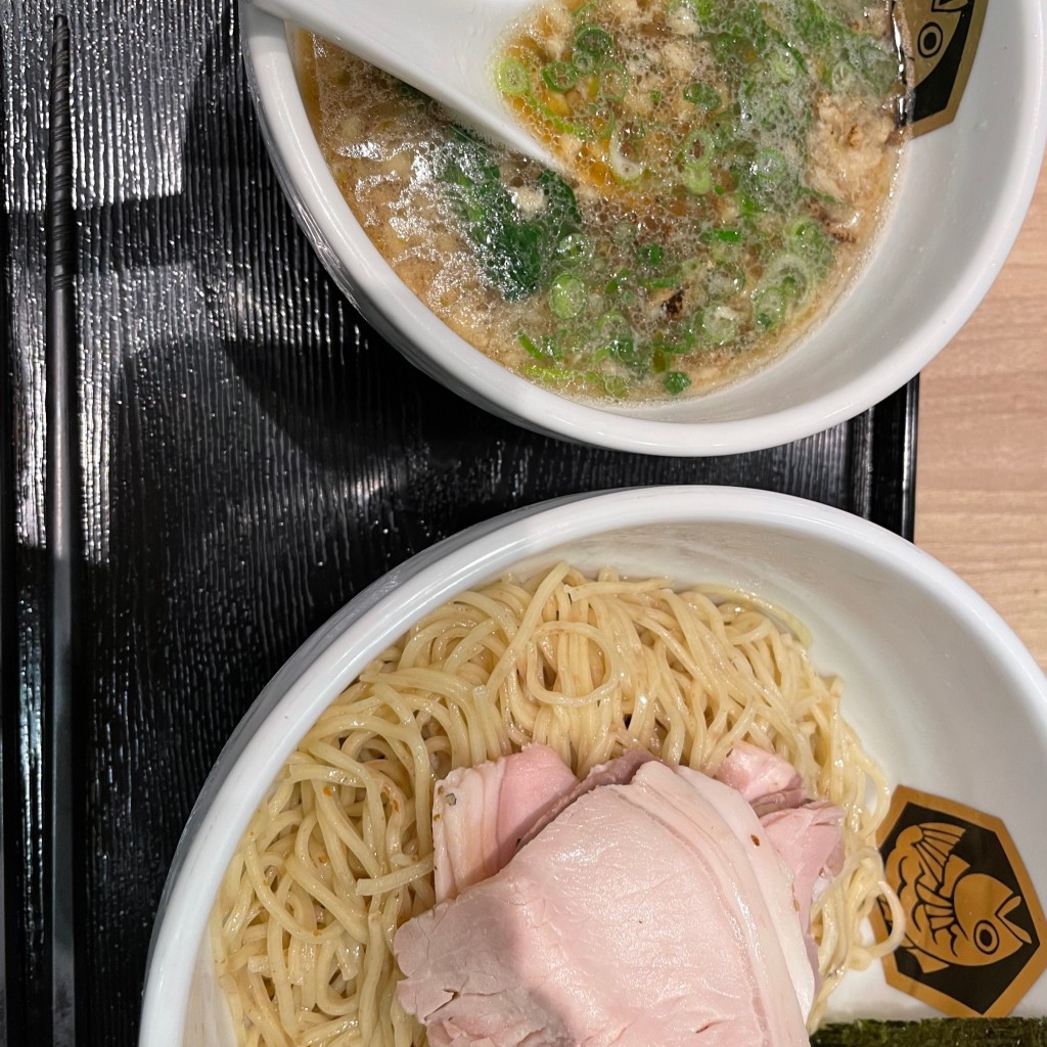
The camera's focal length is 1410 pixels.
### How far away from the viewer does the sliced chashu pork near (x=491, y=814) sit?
319 millimetres.

